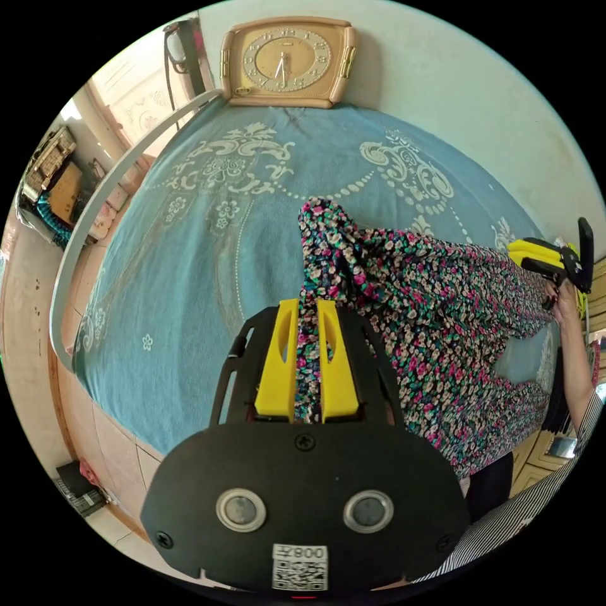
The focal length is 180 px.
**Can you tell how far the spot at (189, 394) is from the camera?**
approximately 10.2in

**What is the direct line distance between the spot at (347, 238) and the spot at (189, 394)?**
approximately 15.2in

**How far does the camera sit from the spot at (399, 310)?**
approximately 10.9in

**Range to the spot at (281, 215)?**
approximately 13.0in

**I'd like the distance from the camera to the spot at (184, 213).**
approximately 12.8in

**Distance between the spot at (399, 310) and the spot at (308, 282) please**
approximately 6.4in

